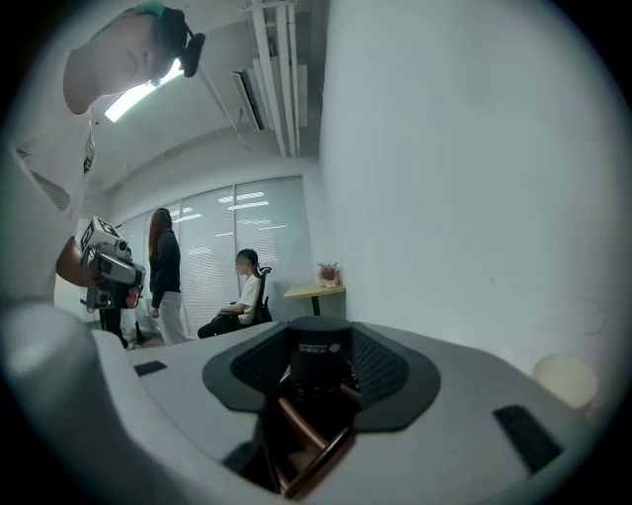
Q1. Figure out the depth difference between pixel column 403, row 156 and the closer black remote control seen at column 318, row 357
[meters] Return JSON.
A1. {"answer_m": 0.26}

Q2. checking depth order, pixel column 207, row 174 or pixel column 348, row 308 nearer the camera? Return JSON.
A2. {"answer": "pixel column 348, row 308"}

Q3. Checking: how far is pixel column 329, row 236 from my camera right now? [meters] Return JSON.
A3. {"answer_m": 2.02}

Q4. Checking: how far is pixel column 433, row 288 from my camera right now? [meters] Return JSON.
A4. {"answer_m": 0.31}

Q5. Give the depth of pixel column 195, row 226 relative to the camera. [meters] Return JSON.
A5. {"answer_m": 2.03}

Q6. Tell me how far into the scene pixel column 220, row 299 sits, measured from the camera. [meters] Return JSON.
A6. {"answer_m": 1.95}

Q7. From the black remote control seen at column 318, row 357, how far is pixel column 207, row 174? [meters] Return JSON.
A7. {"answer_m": 3.16}

